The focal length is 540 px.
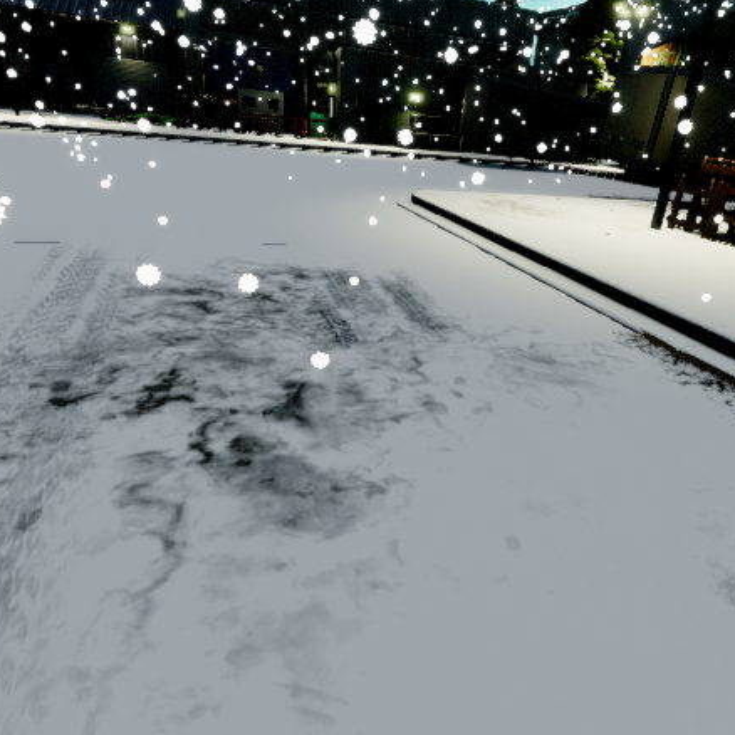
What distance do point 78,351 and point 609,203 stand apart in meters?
15.0

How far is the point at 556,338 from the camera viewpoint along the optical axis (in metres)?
5.71

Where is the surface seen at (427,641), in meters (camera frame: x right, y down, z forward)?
(0.27, 1.18, 2.32)

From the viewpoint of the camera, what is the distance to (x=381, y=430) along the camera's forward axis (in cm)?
387

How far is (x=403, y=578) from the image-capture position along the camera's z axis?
2.66 m

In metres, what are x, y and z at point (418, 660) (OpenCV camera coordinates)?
(0.22, 1.22, 2.25)

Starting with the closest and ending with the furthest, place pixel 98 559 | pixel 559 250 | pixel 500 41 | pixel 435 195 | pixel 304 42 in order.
1. pixel 98 559
2. pixel 559 250
3. pixel 435 195
4. pixel 304 42
5. pixel 500 41

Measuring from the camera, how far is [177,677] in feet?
7.25

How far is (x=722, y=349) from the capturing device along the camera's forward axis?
17.5 ft

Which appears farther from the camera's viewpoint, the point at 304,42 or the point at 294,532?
the point at 304,42

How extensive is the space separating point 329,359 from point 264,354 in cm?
67

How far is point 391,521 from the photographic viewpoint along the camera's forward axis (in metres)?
3.01

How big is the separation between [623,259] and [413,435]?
6.41m

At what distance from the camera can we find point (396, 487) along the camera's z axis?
10.7 feet

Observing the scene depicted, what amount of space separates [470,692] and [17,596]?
1.99 m

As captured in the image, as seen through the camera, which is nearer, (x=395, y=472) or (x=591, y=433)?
(x=395, y=472)

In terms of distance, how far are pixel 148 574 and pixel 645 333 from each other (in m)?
5.47

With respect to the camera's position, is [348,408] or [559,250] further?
[559,250]

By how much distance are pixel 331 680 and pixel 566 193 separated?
20299mm

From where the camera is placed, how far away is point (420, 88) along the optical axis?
32147mm

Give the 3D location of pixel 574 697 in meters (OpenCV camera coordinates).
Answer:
(0.84, 1.33, 2.10)

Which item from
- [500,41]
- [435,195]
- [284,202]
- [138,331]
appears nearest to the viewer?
[138,331]

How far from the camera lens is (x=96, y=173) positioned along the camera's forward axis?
14.5m
